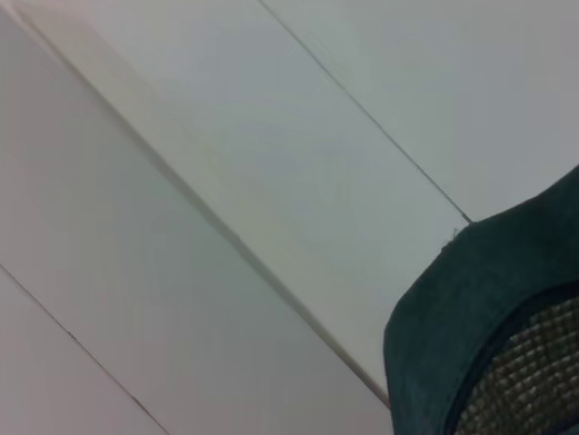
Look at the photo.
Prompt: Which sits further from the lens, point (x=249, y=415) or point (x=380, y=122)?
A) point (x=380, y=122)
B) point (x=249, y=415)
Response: B

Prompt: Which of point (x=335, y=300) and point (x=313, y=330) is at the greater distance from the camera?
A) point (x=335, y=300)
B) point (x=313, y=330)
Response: B

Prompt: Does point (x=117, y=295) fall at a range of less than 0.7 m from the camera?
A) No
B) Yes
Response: A

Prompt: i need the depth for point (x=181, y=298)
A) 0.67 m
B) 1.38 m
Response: B

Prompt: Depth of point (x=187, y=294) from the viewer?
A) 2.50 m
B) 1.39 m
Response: B

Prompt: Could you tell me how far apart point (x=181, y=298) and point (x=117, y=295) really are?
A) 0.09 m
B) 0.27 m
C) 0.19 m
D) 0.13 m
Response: D

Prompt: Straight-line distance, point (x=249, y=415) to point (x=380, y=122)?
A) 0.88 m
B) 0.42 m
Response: A

